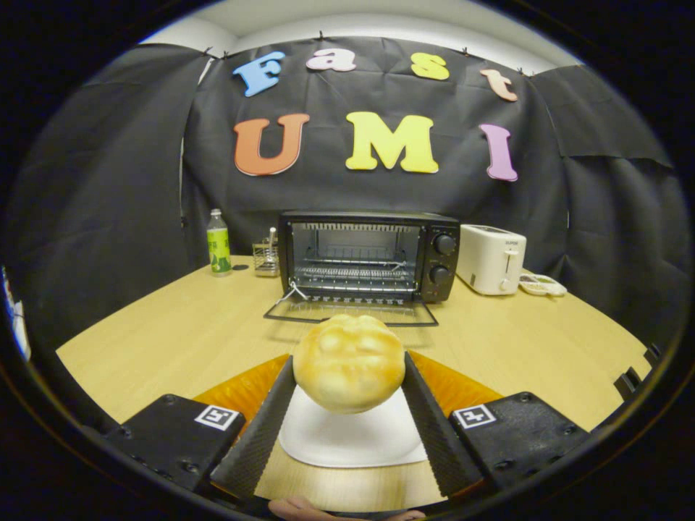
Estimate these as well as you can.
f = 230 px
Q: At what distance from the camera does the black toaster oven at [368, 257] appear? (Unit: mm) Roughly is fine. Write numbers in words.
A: Six hundred fifty-four millimetres.
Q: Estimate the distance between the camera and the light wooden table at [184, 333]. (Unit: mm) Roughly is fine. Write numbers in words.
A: Three hundred four millimetres.
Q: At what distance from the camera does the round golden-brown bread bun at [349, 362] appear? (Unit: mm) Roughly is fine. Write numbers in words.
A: One hundred eleven millimetres.
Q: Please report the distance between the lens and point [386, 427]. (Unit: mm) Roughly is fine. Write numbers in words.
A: One hundred seventy-two millimetres.
